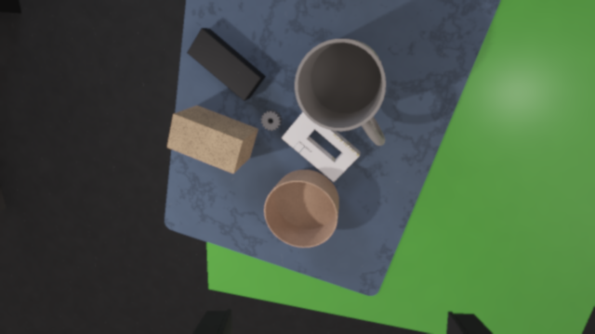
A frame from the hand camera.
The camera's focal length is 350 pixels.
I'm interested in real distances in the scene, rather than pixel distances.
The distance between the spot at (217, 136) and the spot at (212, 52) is 0.101 m.
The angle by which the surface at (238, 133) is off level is 90°.
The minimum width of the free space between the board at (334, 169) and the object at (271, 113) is 0.012 m.
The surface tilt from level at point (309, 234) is 87°.
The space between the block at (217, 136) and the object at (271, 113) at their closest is 0.012 m.
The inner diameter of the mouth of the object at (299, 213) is 0.091 m.
